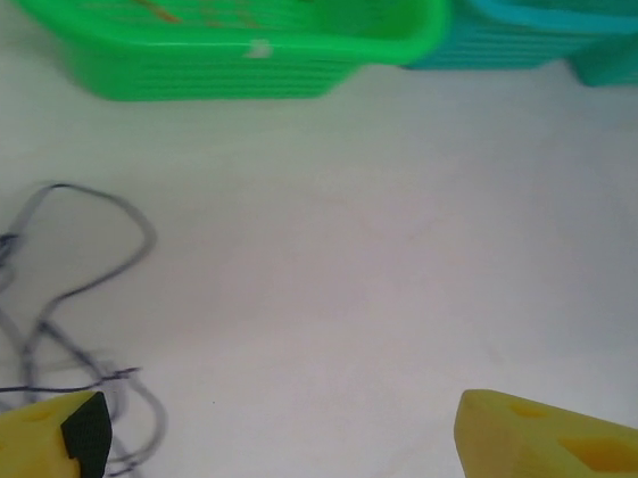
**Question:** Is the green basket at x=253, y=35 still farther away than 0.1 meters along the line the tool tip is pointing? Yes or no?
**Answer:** yes

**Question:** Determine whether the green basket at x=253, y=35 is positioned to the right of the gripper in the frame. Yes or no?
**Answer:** no

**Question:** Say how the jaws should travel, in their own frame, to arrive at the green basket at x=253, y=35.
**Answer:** left: 0.013 meters; up: 0.070 meters; forward: 0.169 meters

